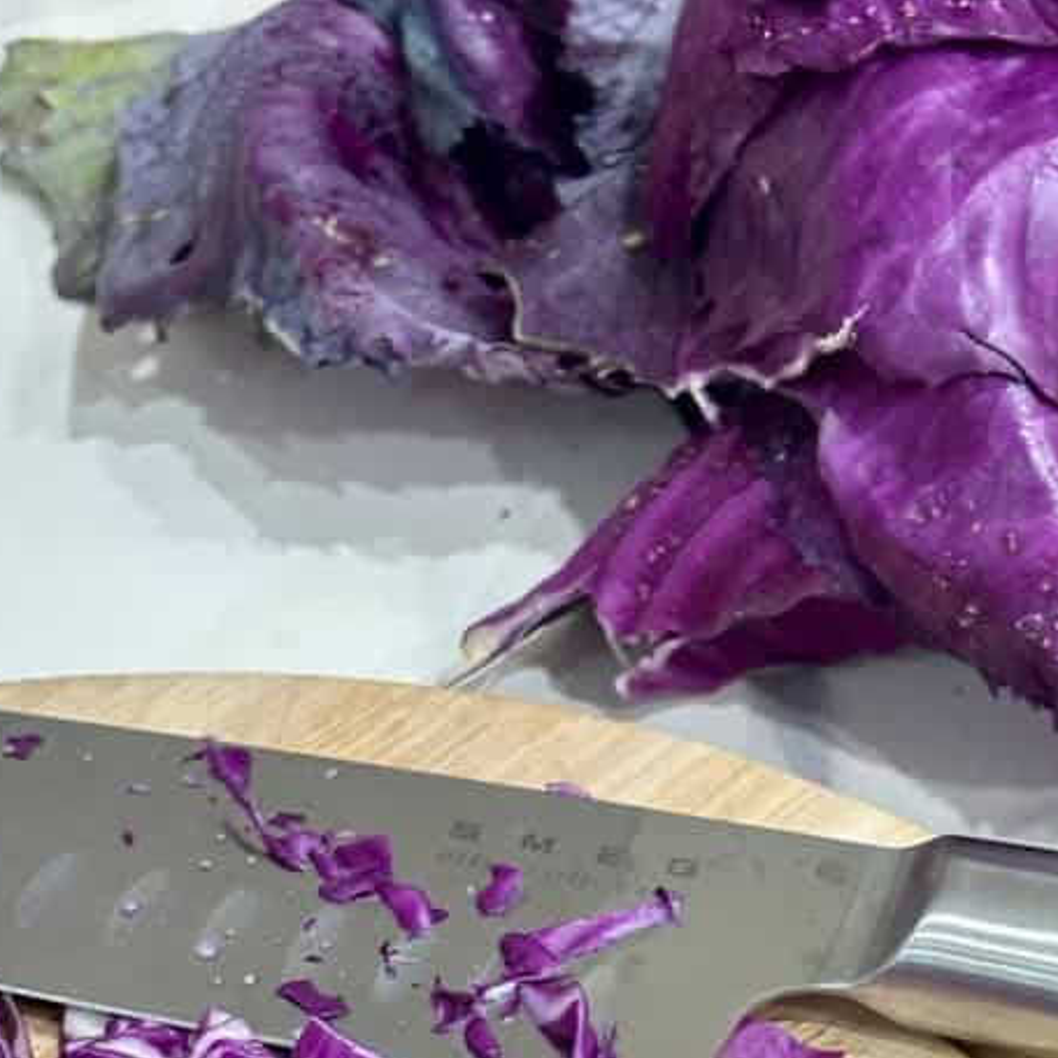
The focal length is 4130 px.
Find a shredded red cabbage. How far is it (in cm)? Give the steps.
Position in the image: (322, 847)
Endpoints: (196, 749), (433, 926)
Size in the image = sqrt((433 - 196)^2 + (926 - 749)^2) = 296 px
Physical size ≈ 4.0 cm
Depth = focal length * physical size / size in the image = 4130 * 4.0 / 296 = 55.8 cm
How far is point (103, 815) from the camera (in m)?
0.565
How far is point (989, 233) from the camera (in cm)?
60.8
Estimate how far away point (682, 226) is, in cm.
65.0
